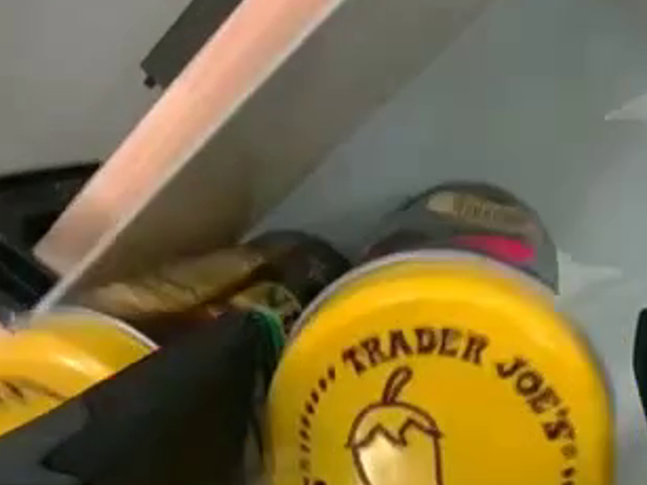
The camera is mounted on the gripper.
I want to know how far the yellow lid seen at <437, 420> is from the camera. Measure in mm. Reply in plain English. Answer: Relative to the camera, the yellow lid seen at <437, 420> sits at a depth of 77 millimetres.
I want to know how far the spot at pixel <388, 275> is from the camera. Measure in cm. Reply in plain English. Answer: The distance between the lens and the spot at pixel <388, 275> is 8.0 centimetres.
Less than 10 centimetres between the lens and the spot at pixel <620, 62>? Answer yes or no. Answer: No.
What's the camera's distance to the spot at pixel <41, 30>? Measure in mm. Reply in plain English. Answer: From the viewpoint of this photo, the spot at pixel <41, 30> is 1113 millimetres away.
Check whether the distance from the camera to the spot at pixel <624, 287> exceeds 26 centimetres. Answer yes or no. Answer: No.
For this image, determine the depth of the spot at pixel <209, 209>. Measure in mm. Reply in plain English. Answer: The spot at pixel <209, 209> lies at roughly 161 millimetres from the camera.
